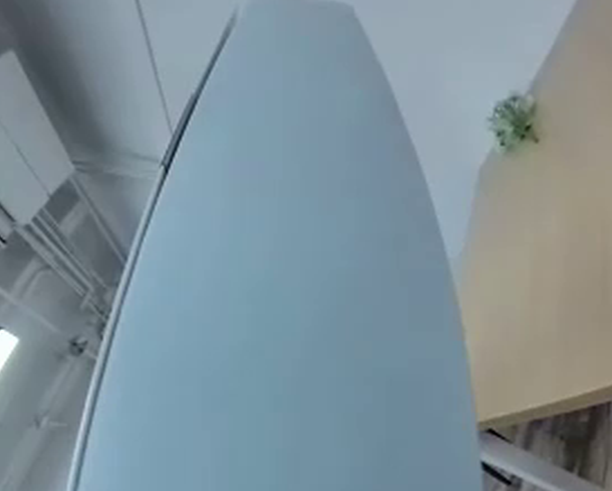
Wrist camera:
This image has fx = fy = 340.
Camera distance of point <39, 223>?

about 242.1 cm

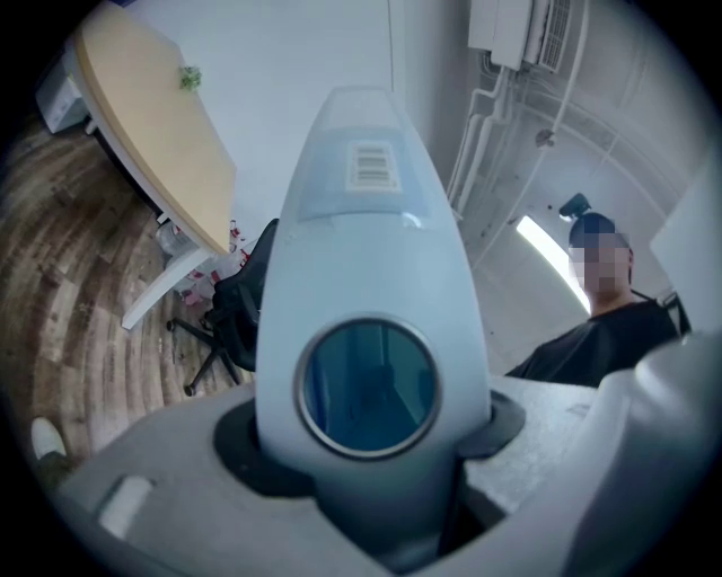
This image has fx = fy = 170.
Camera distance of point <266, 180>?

about 129.2 cm

